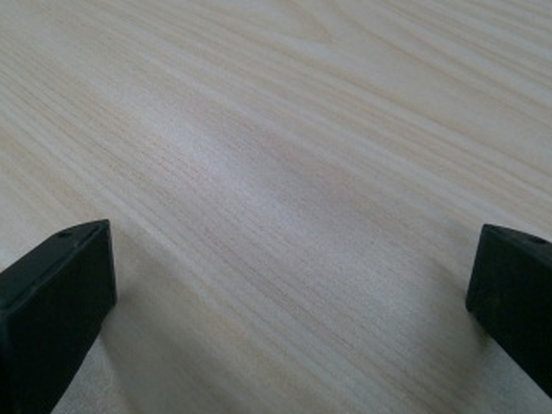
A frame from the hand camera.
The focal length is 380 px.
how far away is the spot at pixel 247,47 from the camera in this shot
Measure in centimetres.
About 14.1 cm
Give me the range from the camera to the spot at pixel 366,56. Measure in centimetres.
About 14.2 cm
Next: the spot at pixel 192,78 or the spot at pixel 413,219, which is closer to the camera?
The spot at pixel 413,219
